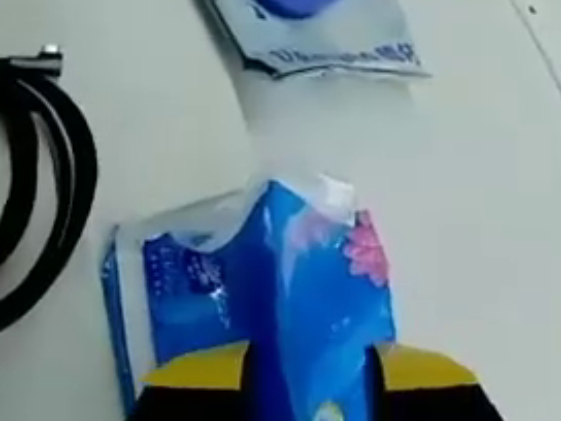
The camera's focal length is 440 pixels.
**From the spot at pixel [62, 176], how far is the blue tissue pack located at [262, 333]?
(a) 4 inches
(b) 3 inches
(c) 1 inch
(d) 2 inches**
(a)

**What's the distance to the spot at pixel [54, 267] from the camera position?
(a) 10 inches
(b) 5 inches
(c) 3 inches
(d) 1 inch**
(b)

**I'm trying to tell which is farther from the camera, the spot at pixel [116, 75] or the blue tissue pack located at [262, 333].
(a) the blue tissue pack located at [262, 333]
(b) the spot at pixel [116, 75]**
(b)

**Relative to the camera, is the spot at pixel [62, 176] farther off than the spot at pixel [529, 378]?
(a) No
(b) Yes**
(a)

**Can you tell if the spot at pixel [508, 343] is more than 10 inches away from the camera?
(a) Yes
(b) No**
(b)

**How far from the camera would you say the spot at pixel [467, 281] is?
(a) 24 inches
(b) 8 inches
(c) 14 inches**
(b)

